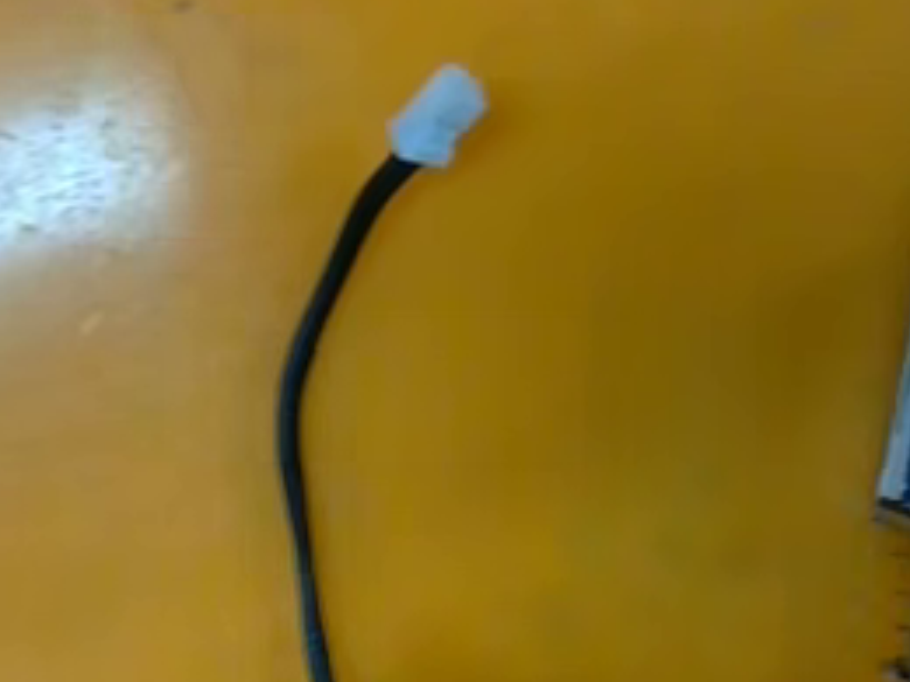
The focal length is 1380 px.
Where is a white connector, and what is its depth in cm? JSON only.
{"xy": [442, 106], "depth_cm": 13.9}
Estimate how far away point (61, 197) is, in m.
0.14
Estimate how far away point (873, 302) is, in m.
0.14
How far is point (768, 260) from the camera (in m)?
0.14
